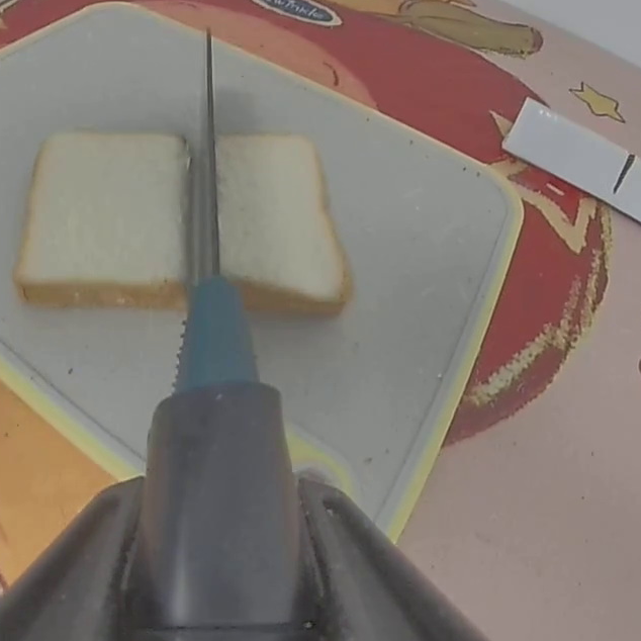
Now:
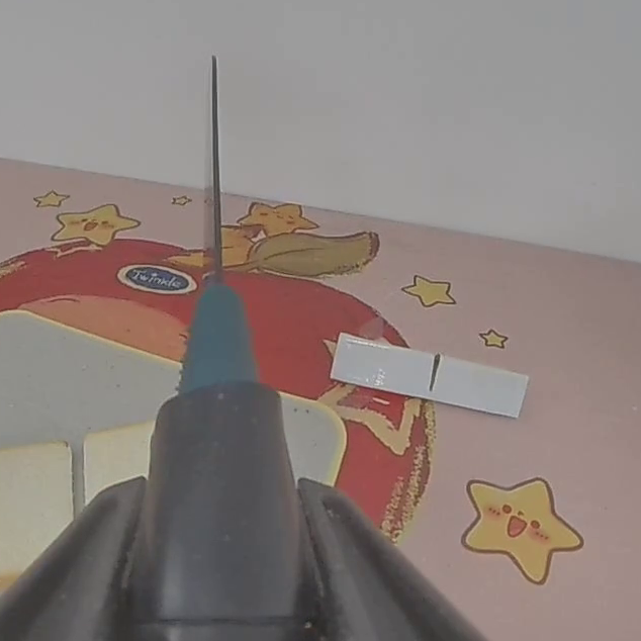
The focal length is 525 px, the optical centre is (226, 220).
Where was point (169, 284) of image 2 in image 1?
[309, 14]
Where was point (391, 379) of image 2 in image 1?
[572, 167]
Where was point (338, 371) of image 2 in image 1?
[512, 142]
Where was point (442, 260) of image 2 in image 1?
[608, 78]
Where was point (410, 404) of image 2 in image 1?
[586, 203]
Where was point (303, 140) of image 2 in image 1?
out of view
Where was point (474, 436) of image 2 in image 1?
out of view
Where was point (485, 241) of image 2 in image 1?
out of view
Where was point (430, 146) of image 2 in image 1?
out of view
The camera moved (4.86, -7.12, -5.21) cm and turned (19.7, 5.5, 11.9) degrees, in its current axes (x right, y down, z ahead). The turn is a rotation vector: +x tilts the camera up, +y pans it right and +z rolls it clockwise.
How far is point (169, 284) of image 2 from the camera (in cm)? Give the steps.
Same point in image 1: (309, 14)
Lens distortion: too large to triangulate
Depth by eye ≈ 40.7 cm
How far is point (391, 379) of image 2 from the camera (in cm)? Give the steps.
Same point in image 1: (572, 167)
Lens distortion: too large to triangulate
Depth by eye ≈ 29.7 cm
